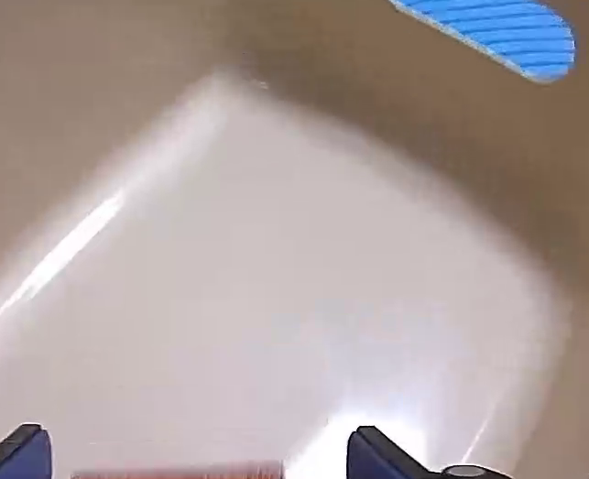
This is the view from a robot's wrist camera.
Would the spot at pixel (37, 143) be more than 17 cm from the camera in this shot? yes
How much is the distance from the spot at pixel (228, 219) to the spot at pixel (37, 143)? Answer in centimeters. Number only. 8.3
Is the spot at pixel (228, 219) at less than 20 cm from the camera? no
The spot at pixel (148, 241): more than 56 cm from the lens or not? no
